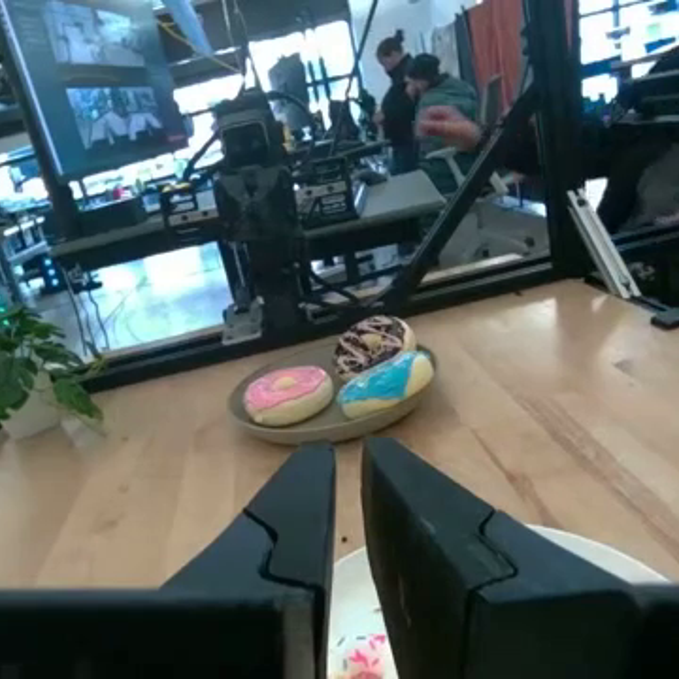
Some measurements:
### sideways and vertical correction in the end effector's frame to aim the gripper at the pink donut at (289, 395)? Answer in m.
To center the pink donut at (289, 395) on the tool axis, the gripper moves 0.007 m left and 0.163 m down.

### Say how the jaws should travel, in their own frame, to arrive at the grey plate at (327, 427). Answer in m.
The TCP reaches the grey plate at (327, 427) after a tool-frame translation of 0.023 m right, 0.170 m down and 0.338 m forward.

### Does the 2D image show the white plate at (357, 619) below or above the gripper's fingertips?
In the 2D image, the white plate at (357, 619) is below the gripper's fingertips.

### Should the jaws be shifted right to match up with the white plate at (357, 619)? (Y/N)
Y

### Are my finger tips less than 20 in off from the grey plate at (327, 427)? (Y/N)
Y

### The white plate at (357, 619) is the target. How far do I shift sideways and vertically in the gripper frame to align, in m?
Move the gripper 0.028 m right and 0.189 m down.

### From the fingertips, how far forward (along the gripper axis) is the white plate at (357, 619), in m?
The white plate at (357, 619): 0.155 m.

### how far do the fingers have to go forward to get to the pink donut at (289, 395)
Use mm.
I'd say 384 mm.

